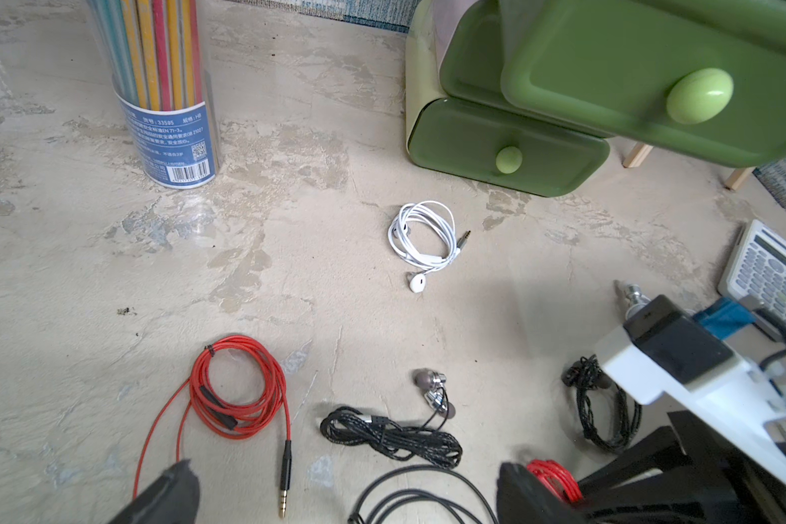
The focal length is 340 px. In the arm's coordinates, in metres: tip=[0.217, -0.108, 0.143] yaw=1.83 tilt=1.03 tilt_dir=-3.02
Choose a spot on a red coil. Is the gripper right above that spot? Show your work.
Red coil: pixel (239, 393)
Spot straight below the gripper: (303, 494)
Gap right in the image ≈ -0.047 m
Gap up in the image ≈ 0.054 m
Image right, in the arm's axes = (cos(yaw), sin(yaw)) = (cos(1.83), sin(1.83)) = (-0.256, 0.967)
Image up, in the arm's axes = (-sin(yaw), cos(yaw)) = (-0.967, -0.256)
Move = gap right × image right + gap up × image up = -0.047 × (-0.256, 0.967) + 0.054 × (-0.967, -0.256) = (-0.040, -0.059) m
New position = tip + move = (0.217, -0.108) + (-0.040, -0.059) = (0.177, -0.167) m
Length of the move = √((-0.040)² + (-0.059)²) = 0.071 m
Lined up (within 0.02 m)? 0.071 ≥ 0.02, so no
